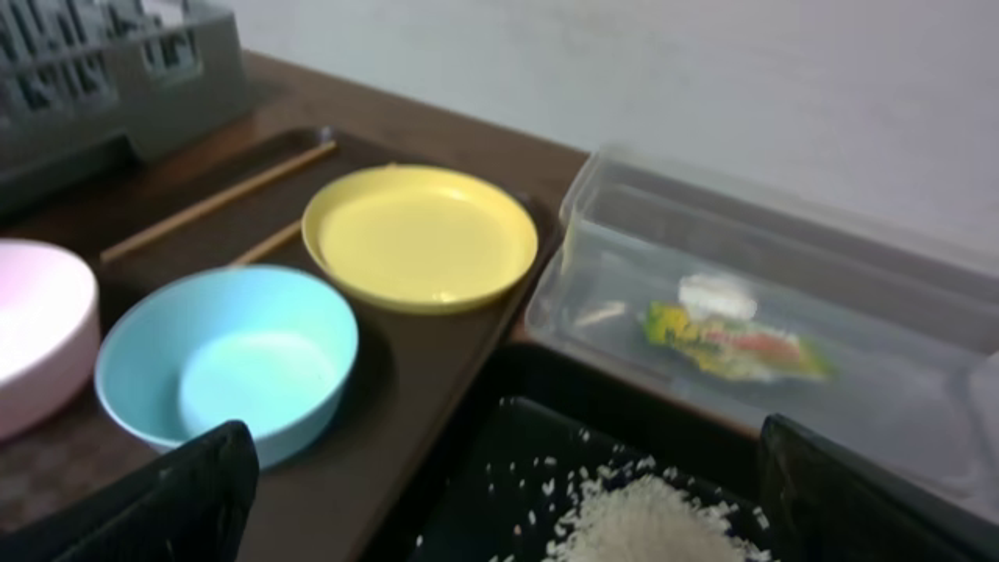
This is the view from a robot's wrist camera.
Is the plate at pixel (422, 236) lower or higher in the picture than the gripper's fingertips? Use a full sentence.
The plate at pixel (422, 236) is higher in the picture.
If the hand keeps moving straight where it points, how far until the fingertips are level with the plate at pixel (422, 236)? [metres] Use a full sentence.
Looking down the gripper's axis, the fingertips are behind the plate at pixel (422, 236) by 0.33 m.
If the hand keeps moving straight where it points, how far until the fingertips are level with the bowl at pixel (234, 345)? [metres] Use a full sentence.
Looking down the gripper's axis, the fingertips are behind the bowl at pixel (234, 345) by 0.18 m.
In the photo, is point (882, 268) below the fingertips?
No.
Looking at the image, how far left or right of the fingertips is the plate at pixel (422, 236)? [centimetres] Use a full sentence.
The off-center distance of the plate at pixel (422, 236) from the gripper centerline is 6 cm left.
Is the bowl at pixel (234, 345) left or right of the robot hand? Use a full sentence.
Relative to my fingers, the bowl at pixel (234, 345) is on my left.
